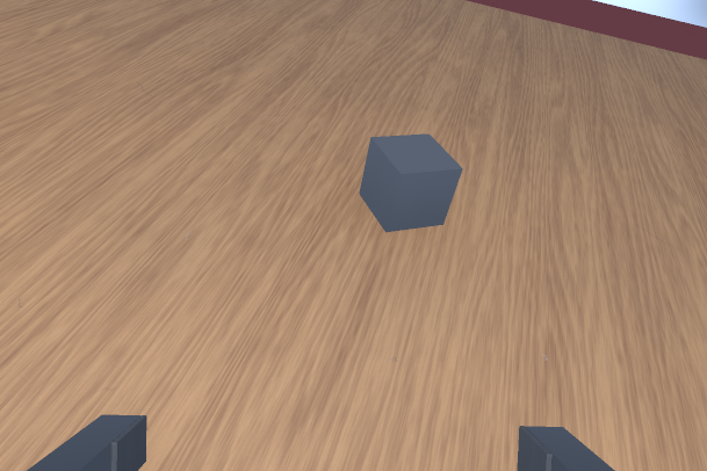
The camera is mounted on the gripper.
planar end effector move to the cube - 2.7cm right and 6.9cm up
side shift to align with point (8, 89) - 15.0cm left
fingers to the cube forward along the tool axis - 7.3cm
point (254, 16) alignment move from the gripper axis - 5.7cm left and 20.2cm up
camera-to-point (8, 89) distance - 24.5cm
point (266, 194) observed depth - 21.5cm
